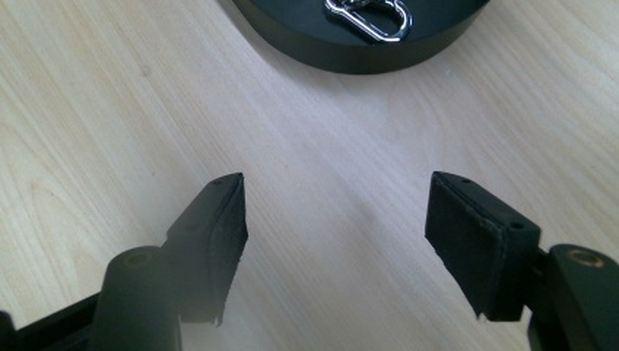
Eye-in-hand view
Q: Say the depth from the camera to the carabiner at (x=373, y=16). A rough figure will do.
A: ~171 mm
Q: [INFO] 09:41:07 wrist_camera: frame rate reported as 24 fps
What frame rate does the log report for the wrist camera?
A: The log reports a frame rate of 24 fps.
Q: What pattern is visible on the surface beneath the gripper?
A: A pale wood grain
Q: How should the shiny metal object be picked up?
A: Lower the open fingers into the container, close them gently around the metal body, and lift it straight up over the rim.
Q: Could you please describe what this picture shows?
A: The picture shows two black gripper fingers held open above a pale wooden surface, with a metal carabiner resting in a round black container at the top.
